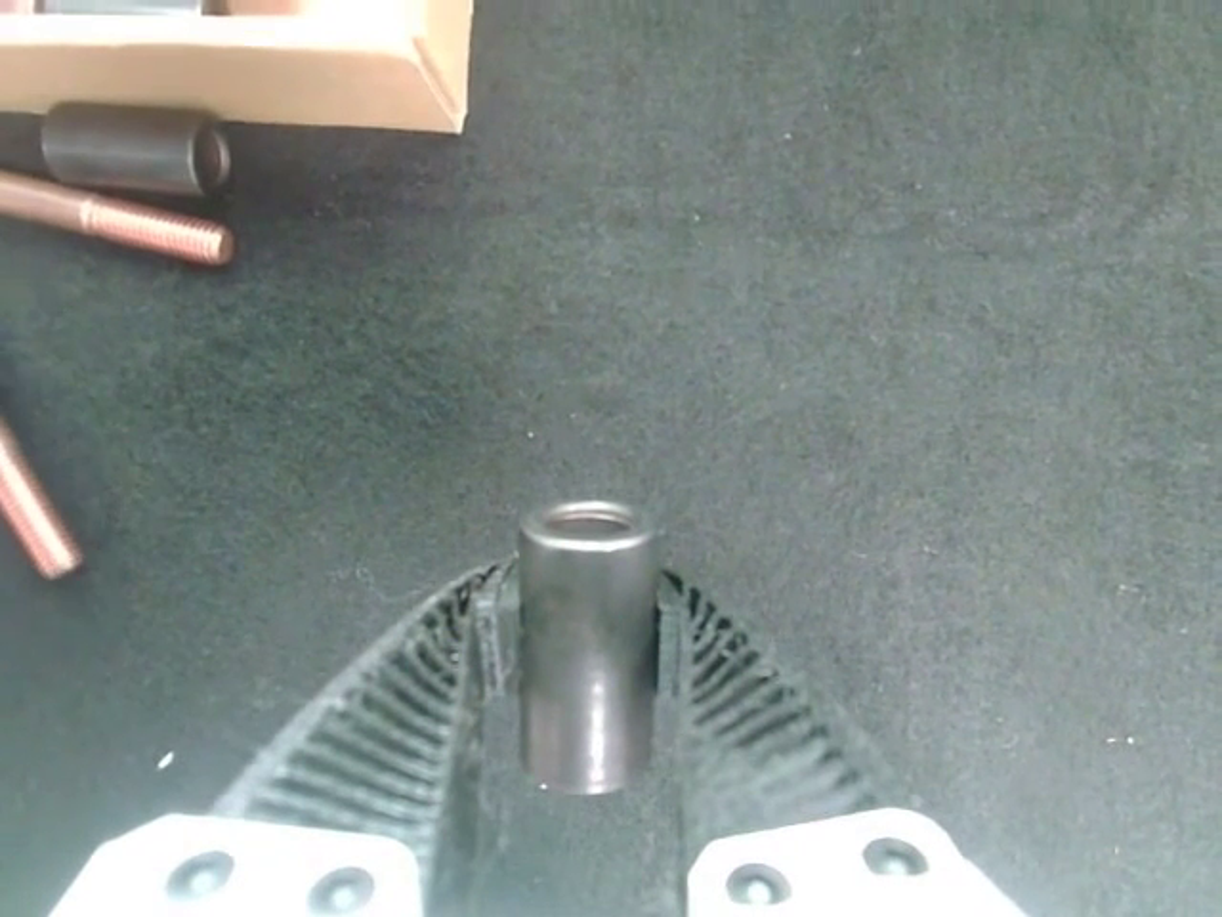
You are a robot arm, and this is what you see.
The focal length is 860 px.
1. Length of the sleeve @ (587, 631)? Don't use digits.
Four centimetres.
